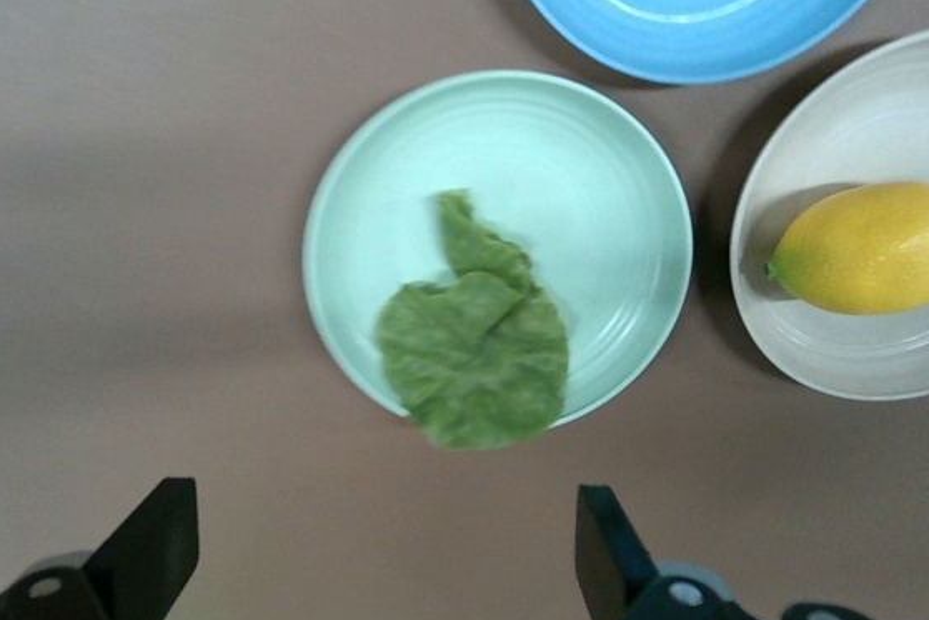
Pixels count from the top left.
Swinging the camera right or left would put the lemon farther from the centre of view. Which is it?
Left
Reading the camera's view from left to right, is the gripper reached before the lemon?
Yes
